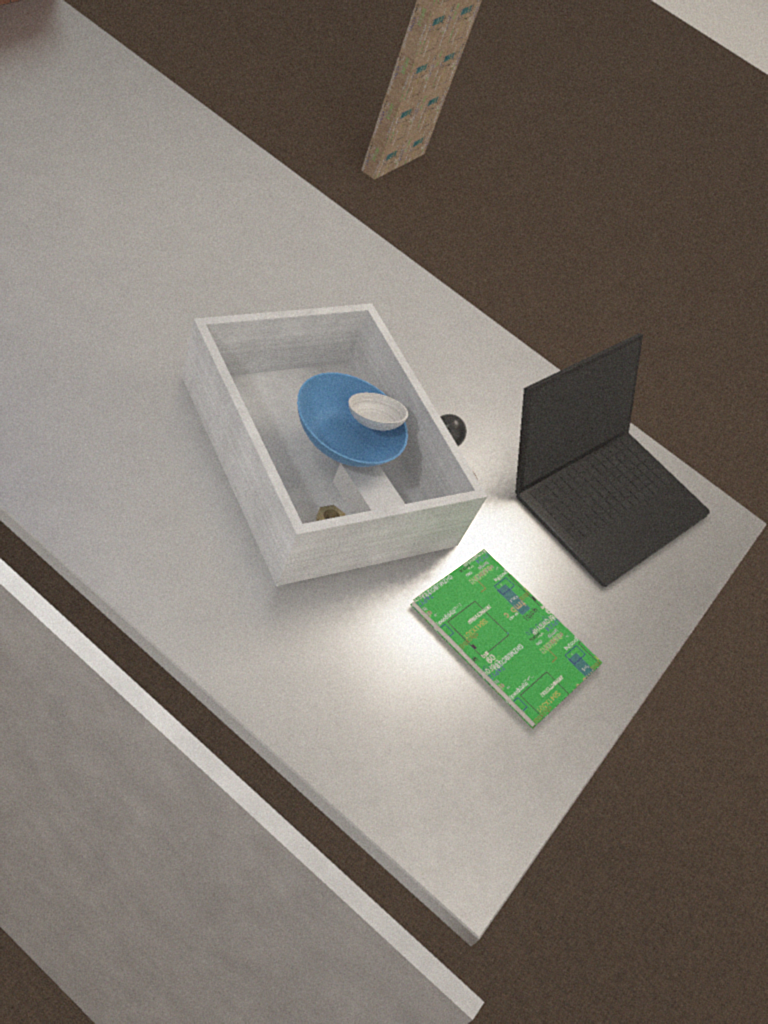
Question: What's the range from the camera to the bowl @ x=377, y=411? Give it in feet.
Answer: 5.3

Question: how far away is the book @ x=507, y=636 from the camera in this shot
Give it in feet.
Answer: 4.9

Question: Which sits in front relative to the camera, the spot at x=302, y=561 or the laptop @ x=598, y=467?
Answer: spot at x=302, y=561

